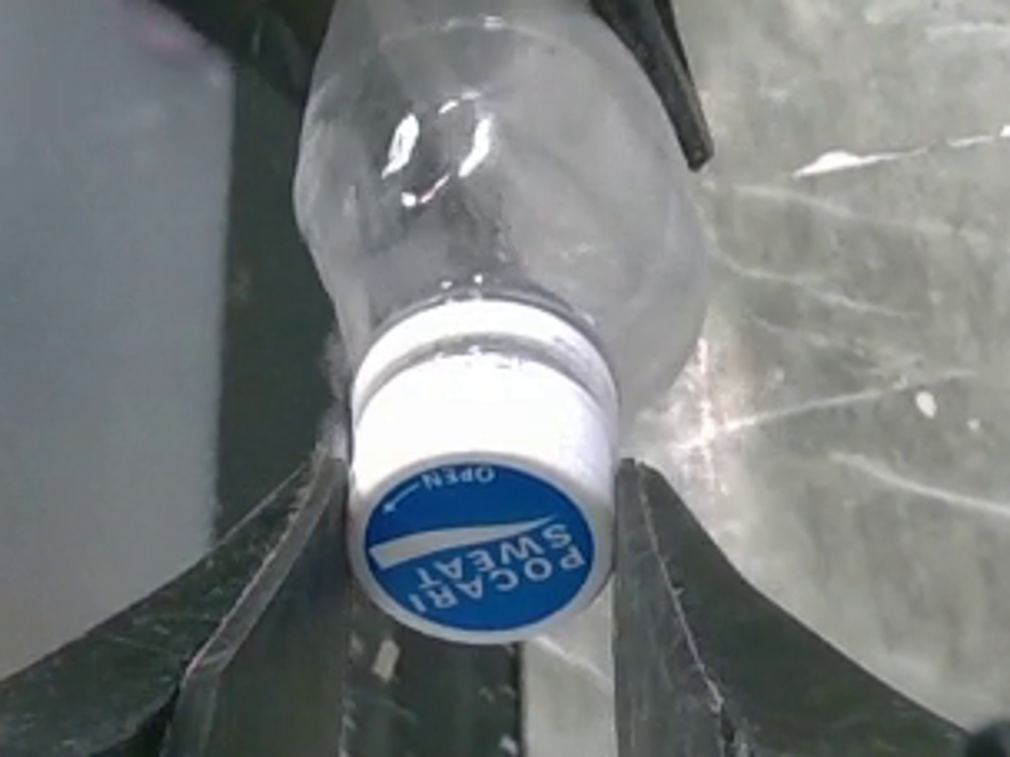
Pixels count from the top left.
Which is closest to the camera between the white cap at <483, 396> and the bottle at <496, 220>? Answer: white cap
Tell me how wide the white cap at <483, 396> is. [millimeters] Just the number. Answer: 28
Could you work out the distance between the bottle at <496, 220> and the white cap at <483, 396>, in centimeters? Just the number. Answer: 3.2
